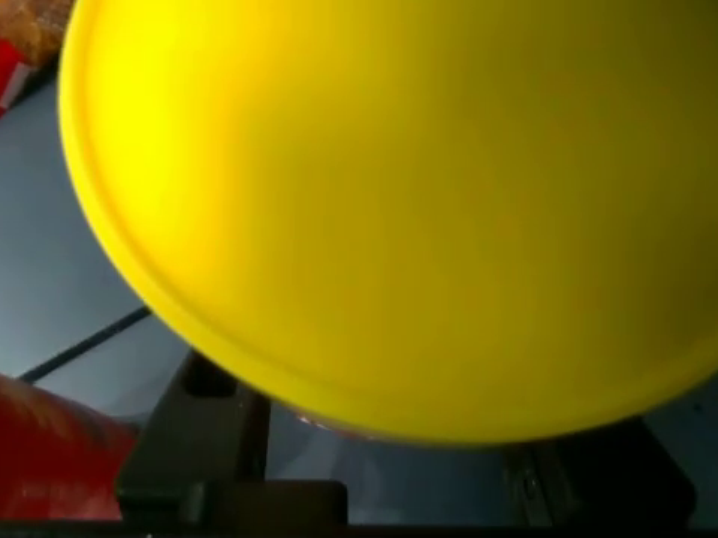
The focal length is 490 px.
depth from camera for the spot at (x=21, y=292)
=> 25.3 cm or so.
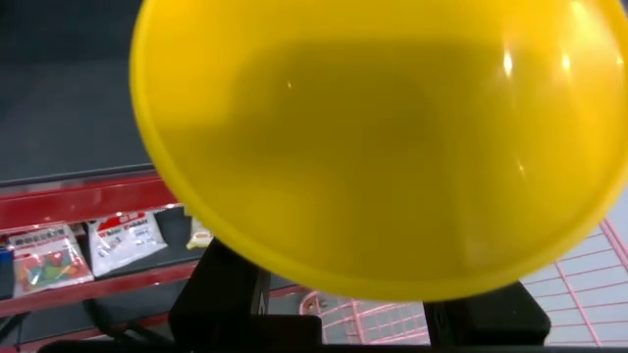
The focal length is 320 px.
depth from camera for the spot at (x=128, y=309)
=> 94.9 cm or so.
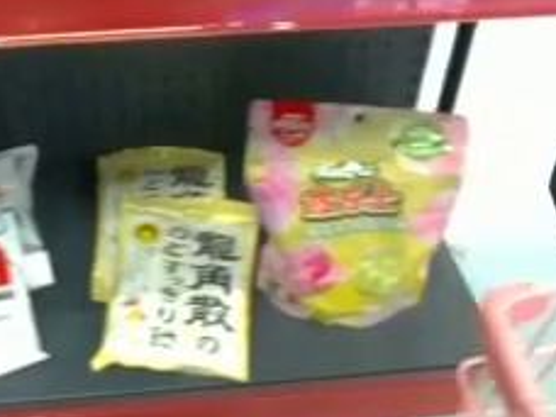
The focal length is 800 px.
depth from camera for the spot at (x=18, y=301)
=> 68.9 cm or so.
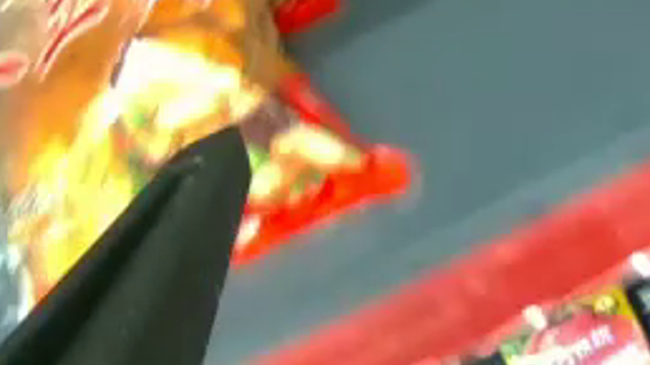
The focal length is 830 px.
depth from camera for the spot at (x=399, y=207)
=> 33.5 cm or so.
